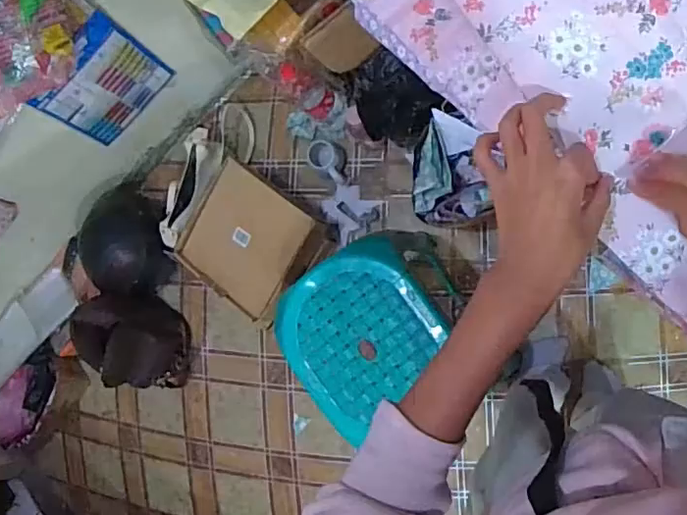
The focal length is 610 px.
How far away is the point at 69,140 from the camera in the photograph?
52.57 inches

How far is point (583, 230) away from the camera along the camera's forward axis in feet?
1.28

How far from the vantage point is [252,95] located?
1.68 meters

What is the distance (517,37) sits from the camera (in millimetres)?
427

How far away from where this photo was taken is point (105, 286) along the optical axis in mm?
1579

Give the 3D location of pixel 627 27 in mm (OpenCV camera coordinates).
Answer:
(211, -175, 396)

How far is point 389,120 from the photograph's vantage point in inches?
48.42

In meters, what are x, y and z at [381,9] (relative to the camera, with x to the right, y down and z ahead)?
(0.026, -0.213, 0.496)

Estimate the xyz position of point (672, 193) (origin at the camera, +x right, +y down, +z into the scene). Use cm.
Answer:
(22.6, -4.0, 37.1)

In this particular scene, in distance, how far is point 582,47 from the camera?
1.350 ft

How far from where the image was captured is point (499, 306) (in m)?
0.40

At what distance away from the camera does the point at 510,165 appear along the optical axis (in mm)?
401
